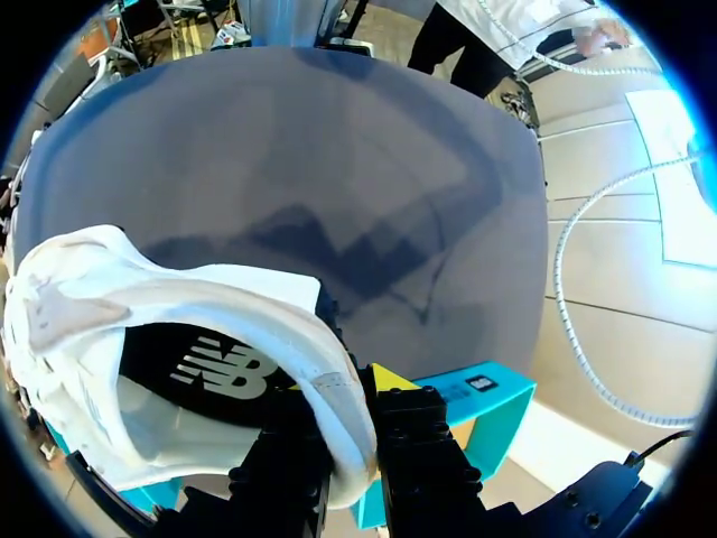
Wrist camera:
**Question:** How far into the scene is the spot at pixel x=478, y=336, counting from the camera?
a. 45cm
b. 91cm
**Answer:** a

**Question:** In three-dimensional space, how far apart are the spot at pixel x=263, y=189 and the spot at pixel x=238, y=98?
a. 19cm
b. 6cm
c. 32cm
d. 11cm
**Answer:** a

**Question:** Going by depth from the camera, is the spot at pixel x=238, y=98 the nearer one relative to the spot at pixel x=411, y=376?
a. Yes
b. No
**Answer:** a

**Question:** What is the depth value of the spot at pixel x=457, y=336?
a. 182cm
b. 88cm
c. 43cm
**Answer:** c

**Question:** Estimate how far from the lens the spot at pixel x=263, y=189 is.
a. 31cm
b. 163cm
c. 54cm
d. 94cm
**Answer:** a

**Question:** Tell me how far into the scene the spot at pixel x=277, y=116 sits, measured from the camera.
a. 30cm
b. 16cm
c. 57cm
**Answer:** a

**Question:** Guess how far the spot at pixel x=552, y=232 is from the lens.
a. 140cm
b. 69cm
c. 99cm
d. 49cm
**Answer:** a

